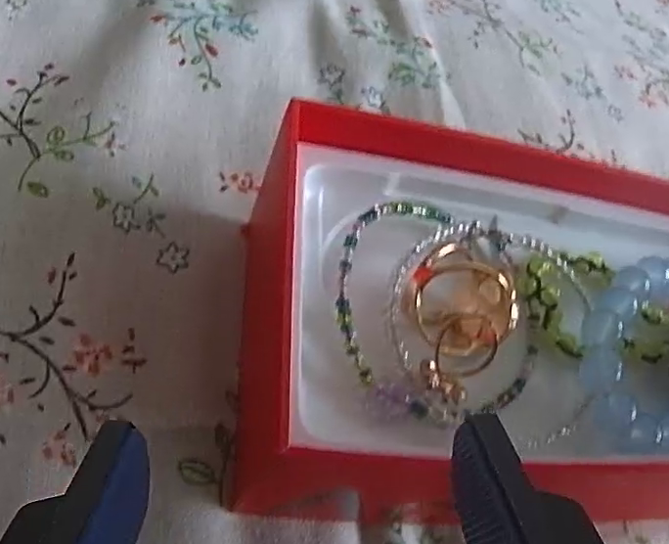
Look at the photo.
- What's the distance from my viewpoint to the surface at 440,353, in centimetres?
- ~17.2 cm.
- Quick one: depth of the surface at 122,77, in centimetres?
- ~22.5 cm.
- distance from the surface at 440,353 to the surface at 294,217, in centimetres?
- ~4.9 cm.
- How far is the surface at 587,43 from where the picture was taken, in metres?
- ~0.342 m.
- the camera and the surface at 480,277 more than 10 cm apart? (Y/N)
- Y.
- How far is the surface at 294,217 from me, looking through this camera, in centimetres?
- ~15.9 cm.
